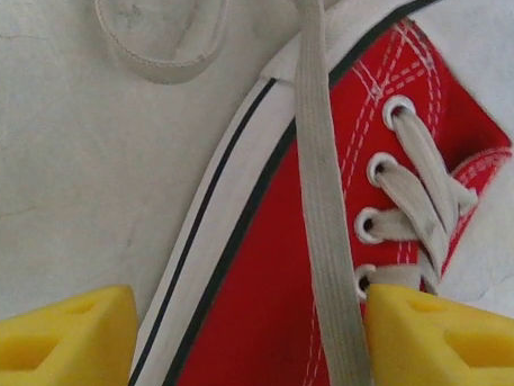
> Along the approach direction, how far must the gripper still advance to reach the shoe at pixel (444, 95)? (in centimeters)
5.2
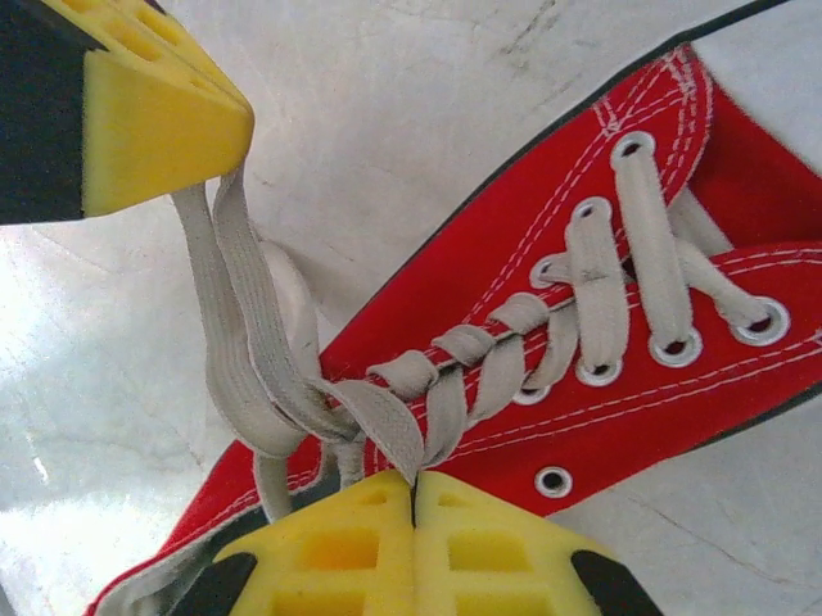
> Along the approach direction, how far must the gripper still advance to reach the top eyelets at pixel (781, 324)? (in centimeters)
1.8
